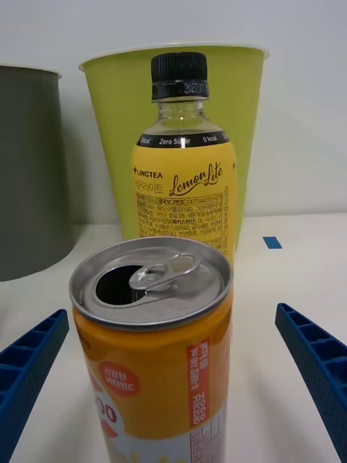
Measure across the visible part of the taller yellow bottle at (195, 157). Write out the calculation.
Real size ≈ 5.7 cm
Edges: (132, 157), (235, 157)
Size in the image = 235 - 132 = 103 px
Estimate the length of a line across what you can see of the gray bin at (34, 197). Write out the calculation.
Real size ≈ 22.7 cm
Edges: (36, 69), (36, 271)
Size in the image = 271 - 69 = 202 px
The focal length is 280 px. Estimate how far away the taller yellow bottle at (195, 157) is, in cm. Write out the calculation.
Depth = focal length * real size / size in the image = 280 * 5.7 / 103 = 15.5 cm
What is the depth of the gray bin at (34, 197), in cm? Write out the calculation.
Depth = focal length * real size / size in the image = 280 * 22.7 / 202 = 31.5 cm
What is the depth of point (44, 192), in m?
0.33
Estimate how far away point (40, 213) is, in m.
0.34
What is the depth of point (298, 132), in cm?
43.5
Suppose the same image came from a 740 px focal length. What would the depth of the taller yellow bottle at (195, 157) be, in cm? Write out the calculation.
Depth = focal length * real size / size in the image = 740 * 5.7 / 103 = 41.0 cm
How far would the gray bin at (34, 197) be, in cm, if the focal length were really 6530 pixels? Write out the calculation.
Depth = focal length * real size / size in the image = 6530 * 22.7 / 202 = 733.8 cm
